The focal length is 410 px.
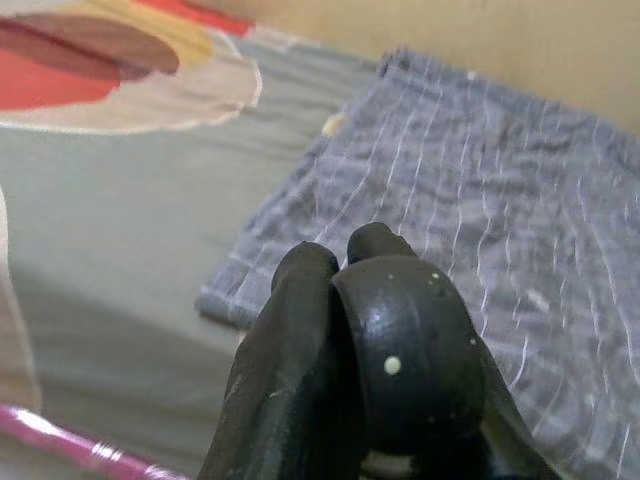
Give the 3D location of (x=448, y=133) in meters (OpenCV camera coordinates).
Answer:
(0.223, -0.173, 0.714)

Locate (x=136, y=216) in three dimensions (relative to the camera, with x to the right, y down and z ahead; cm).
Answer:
(-18.5, -1.8, 41.7)

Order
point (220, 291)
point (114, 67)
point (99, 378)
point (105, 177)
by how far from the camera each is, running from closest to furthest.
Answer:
point (220, 291)
point (99, 378)
point (105, 177)
point (114, 67)

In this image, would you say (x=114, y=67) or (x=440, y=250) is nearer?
(x=440, y=250)

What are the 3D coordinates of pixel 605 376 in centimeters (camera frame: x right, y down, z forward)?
(27.3, 13.6, 39.4)

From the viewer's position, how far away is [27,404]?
1.423 ft

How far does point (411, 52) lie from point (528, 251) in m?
0.582

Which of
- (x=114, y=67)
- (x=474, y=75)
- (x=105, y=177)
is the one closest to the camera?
(x=105, y=177)

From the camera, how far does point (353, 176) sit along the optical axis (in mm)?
514

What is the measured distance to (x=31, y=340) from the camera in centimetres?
38.9

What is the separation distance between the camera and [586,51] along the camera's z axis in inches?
33.47

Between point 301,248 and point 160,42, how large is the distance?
80.0 cm

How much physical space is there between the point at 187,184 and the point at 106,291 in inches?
6.41

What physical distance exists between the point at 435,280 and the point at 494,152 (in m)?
0.708

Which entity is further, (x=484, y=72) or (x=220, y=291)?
(x=484, y=72)

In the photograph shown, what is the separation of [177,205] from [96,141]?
149 millimetres

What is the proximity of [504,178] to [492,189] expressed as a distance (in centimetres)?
4.5

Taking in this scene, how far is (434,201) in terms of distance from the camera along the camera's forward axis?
1.795ft

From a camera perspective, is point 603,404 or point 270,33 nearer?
point 603,404

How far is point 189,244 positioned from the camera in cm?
40.5

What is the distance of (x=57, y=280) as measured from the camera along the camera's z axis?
360 millimetres

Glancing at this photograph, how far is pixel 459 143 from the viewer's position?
696 mm

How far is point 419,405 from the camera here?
0.219 feet
